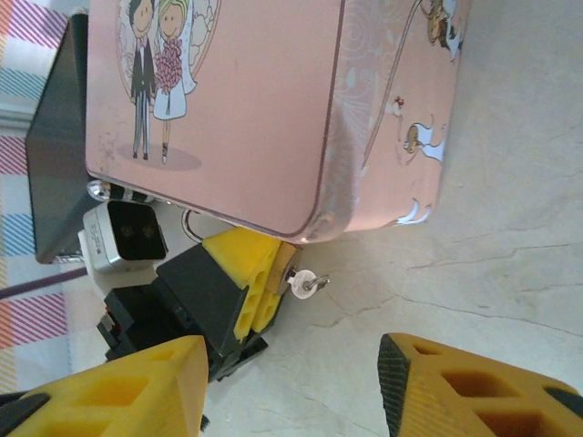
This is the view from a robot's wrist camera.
* **jaw tip to the pink tin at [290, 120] distance:** 3 inches
